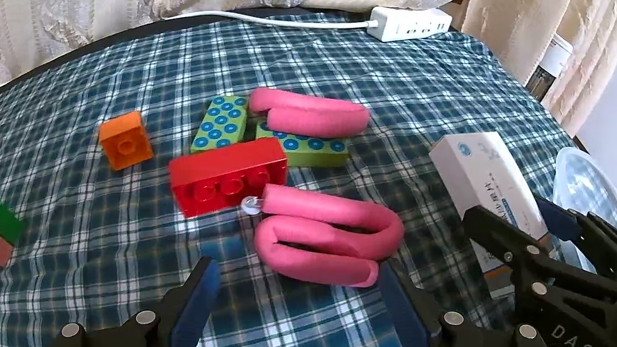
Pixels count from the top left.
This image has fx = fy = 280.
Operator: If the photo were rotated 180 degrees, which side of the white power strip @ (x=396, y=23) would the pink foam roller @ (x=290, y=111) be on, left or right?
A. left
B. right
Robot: B.
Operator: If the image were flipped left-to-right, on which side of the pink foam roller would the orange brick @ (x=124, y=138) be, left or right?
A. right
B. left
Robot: A.
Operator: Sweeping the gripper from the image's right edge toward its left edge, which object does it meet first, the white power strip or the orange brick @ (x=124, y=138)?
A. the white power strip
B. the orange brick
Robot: A.
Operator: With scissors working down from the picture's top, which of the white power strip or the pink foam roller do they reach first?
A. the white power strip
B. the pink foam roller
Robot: A.
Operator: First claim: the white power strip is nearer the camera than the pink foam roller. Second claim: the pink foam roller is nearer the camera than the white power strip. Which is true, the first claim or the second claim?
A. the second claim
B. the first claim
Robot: A.
